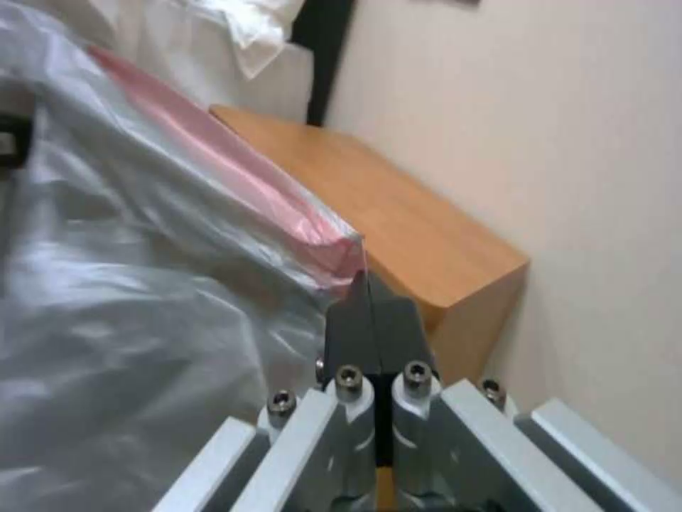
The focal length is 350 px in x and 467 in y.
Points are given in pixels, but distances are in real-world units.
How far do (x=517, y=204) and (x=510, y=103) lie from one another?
11.9 centimetres

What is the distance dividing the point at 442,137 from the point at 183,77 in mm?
428

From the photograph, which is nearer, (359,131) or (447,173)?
(447,173)

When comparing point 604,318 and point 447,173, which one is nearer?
point 604,318

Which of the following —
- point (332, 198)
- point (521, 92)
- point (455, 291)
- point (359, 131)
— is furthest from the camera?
point (359, 131)

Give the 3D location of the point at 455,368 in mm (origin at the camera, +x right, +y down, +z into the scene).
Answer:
(139, 101, 414)

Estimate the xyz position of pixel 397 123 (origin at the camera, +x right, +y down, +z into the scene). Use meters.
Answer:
(0.111, -0.193, 0.665)

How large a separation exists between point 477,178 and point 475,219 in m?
0.05

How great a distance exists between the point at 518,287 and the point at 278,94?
1.590 ft

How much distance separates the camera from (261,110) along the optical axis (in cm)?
62.7

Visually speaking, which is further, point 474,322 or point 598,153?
point 598,153

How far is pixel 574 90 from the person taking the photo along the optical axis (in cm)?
48.2

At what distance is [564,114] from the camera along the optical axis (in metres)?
0.49

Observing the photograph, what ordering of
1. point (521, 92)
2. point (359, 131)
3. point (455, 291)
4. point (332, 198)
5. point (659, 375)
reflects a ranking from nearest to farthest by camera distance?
point (455, 291) < point (332, 198) < point (659, 375) < point (521, 92) < point (359, 131)

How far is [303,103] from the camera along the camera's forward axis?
719mm

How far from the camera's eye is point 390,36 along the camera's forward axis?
66.2 centimetres

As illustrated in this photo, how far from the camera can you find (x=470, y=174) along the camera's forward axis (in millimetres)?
583

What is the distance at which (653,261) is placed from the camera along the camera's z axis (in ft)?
1.44

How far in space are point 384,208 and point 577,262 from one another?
0.30m

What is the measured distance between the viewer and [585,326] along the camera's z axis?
0.49 m

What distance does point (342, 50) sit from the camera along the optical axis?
28.78 inches

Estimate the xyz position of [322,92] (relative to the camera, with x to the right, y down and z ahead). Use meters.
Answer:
(-0.038, -0.268, 0.752)

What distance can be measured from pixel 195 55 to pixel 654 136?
0.63m
